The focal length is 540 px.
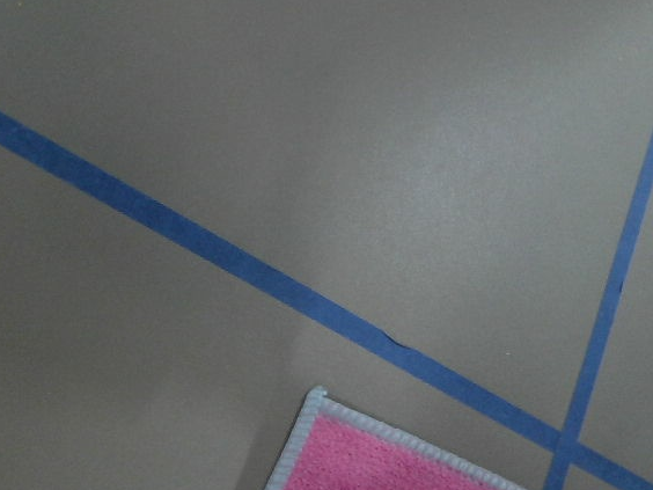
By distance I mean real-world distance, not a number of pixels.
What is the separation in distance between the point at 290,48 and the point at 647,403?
0.786 feet

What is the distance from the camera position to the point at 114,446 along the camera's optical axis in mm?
184

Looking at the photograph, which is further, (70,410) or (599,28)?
(599,28)

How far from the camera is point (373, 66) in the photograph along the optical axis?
0.24 meters

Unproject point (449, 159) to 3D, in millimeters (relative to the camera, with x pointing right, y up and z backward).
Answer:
(56, 39, -246)

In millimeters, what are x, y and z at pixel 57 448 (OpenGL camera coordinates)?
(-91, -69, -178)

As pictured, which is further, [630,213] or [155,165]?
[630,213]

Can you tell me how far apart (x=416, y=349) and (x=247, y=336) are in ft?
0.24

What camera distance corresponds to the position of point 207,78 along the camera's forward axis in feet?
0.70

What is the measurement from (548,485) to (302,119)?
19.3 cm

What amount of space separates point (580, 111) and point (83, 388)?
260 millimetres

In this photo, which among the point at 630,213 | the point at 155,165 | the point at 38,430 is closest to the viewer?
the point at 38,430

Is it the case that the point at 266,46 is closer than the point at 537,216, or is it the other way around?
the point at 266,46

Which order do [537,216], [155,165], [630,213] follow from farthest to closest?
[630,213] > [537,216] > [155,165]

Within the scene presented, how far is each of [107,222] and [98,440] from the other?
7.6 cm

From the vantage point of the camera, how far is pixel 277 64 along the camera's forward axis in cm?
22.5

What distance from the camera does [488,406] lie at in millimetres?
234

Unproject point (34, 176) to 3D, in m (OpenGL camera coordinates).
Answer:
(-0.103, 0.024, -0.188)

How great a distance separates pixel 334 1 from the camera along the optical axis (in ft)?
0.78

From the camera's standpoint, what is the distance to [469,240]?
244 millimetres

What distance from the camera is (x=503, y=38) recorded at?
0.27m

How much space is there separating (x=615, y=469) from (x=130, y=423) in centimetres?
21.9

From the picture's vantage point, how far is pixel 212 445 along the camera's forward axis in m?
0.20
